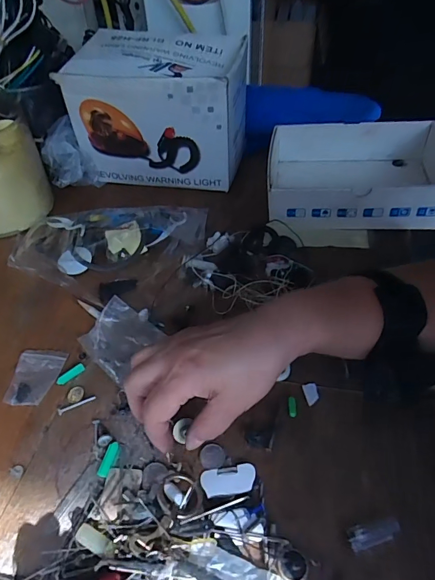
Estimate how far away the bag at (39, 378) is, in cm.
36.2
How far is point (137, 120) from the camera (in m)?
0.47
